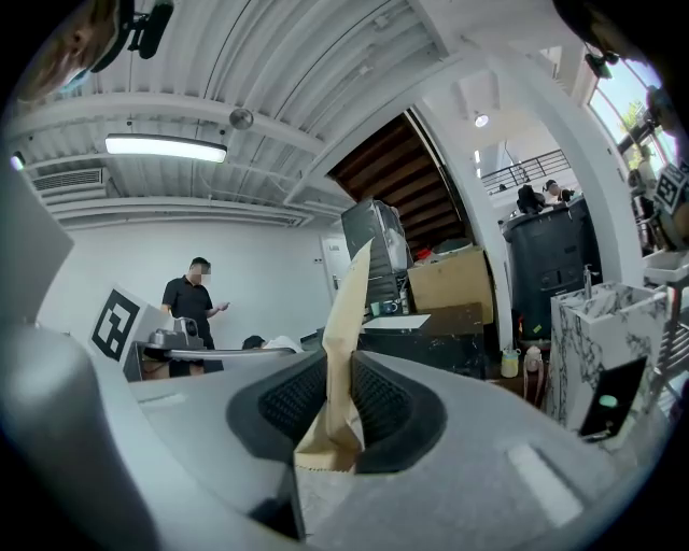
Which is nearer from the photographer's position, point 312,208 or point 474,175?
point 474,175

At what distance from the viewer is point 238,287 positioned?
7.050ft

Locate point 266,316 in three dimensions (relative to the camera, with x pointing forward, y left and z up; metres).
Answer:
(2.342, 1.186, -0.688)

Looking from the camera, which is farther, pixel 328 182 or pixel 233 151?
pixel 328 182

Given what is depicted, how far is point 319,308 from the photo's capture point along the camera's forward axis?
10.013 feet

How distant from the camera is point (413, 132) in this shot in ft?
4.642

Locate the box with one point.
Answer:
[346, 313]

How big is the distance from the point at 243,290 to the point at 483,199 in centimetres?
288.9

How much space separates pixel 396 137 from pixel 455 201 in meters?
1.301

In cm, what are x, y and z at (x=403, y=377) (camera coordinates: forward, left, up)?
(7.0, -3.0, -5.2)

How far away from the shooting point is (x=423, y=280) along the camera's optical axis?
3.440ft

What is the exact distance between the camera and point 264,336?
2239mm

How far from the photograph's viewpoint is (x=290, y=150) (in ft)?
5.397

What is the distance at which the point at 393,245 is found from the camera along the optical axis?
156.2 cm

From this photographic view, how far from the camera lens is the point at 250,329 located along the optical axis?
2127 mm

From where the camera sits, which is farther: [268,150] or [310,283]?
[310,283]

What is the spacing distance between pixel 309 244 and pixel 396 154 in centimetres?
222.6

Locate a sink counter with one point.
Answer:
(605,322)

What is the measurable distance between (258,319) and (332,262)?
188.9cm
